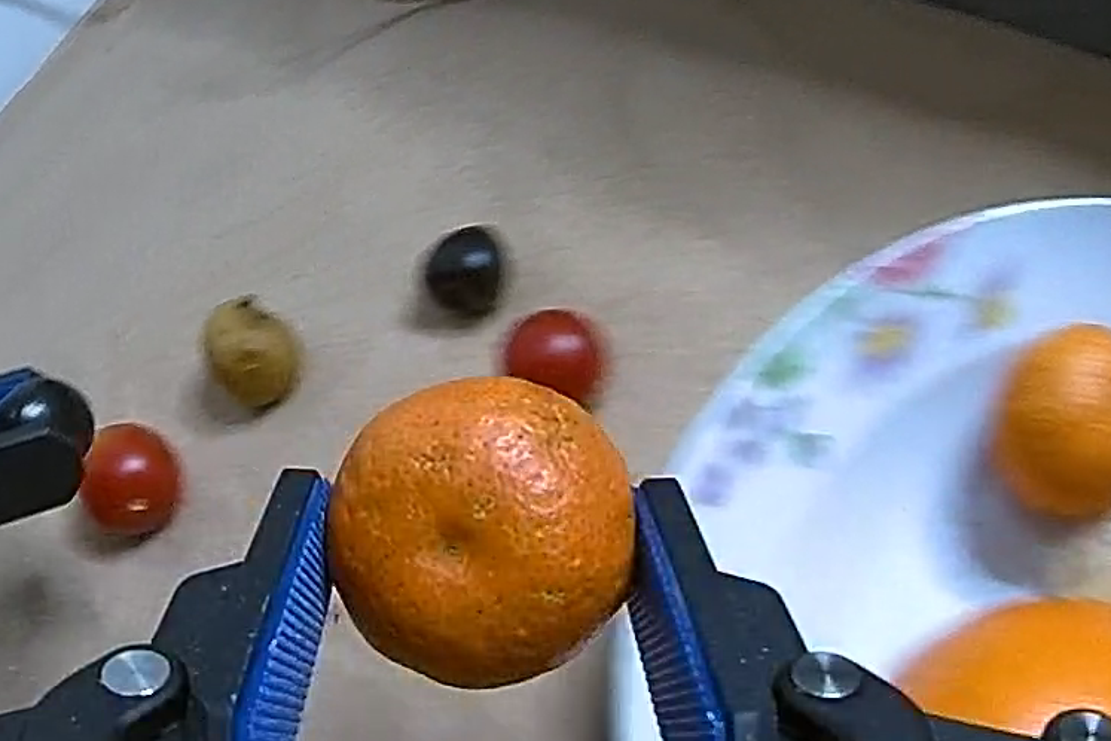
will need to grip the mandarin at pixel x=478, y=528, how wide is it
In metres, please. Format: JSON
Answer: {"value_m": 0.037}
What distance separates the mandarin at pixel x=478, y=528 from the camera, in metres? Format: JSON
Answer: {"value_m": 0.101}
